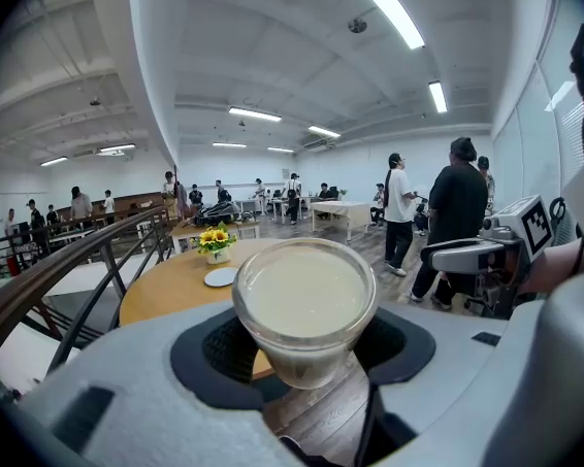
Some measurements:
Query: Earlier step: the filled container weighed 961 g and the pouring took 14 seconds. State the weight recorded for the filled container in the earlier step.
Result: The filled container weighed 961 g.
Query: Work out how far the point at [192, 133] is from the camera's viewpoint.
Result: about 4.26 m
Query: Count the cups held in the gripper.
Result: One cup.
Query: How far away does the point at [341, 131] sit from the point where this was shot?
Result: about 4.56 m
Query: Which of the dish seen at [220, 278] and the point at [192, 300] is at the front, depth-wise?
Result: the point at [192, 300]
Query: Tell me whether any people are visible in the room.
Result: Yes, there are.
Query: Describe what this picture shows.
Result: A gripper holds a clear cup of pale, milky liquid near a round wooden table with a plate and yellow flowers, in a large white room where several people are standing around.
